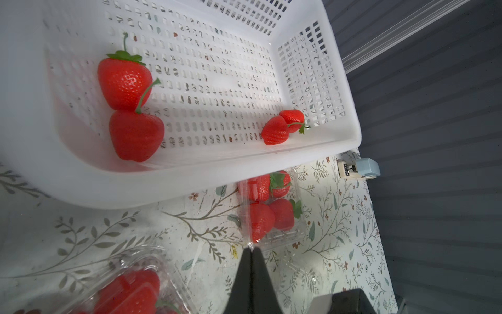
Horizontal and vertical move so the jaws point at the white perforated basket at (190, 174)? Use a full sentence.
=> For a straight-on approach to the white perforated basket at (190, 174), shift the end effector 3.2cm left and 3.8cm up.
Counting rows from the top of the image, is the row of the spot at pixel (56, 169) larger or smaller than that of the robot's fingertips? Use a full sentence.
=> The row number is smaller for the spot at pixel (56, 169).
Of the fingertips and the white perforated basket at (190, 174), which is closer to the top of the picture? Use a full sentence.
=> The white perforated basket at (190, 174) is closer to the top edge than the fingertips.
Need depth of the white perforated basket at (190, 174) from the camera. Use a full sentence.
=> By my estimate, the white perforated basket at (190, 174) is 9.4cm from the camera.
